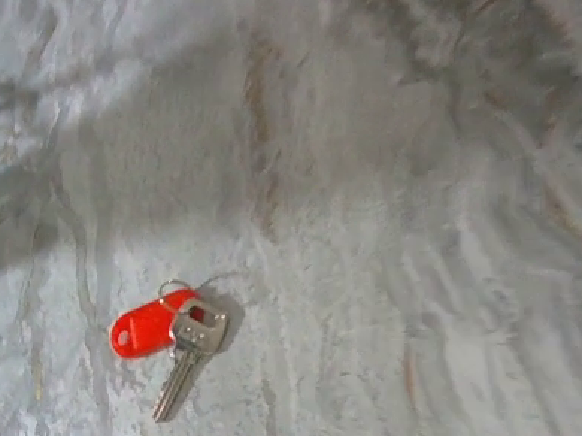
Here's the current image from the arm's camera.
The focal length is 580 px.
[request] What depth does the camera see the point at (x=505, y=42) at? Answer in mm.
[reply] 243 mm
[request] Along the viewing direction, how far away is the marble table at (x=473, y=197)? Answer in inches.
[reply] 8.7 in
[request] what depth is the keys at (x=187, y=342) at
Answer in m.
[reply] 0.248 m
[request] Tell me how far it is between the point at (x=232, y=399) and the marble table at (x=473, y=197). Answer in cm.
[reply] 12.3 cm
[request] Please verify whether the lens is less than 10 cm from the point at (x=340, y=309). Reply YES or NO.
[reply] NO
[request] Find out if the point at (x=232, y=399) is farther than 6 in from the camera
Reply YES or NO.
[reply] YES
